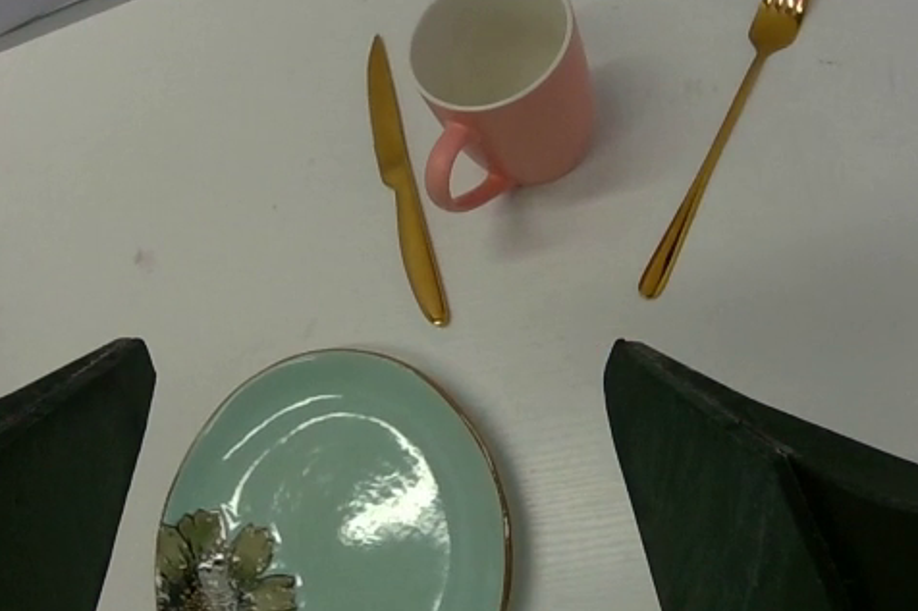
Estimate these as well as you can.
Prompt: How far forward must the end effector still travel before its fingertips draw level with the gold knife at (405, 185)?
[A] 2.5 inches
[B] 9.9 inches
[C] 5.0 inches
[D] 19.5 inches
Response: B

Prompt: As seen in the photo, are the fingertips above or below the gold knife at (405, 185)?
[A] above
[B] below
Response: B

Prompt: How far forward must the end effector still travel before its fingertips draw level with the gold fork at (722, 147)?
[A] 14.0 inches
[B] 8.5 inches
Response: B

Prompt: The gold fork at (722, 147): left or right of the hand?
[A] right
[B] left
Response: A

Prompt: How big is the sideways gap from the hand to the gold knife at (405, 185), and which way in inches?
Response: 0.7 inches right

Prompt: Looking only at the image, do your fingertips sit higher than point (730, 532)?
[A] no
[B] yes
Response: B

